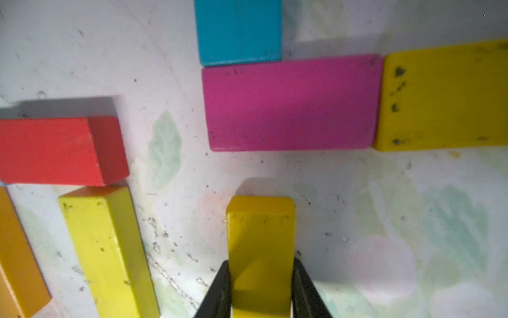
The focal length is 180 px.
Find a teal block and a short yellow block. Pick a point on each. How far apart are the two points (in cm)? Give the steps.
Teal block: pixel (239, 30), depth ≈ 5.9 cm
Short yellow block: pixel (445, 96), depth ≈ 5.5 cm
Gap in the image plane ≈ 6.8 cm
Depth gap = 5.9 - 5.5 = 0.4 cm
Total distance = sqrt(gap in the image plane^2 + depth gap^2) = sqrt(6.8^2 + 0.4^2) = 6.8 cm
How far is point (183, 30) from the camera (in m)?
0.074
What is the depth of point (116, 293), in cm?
10.1
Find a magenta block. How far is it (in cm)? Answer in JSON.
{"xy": [291, 104], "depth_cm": 6.2}
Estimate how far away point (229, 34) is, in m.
0.060
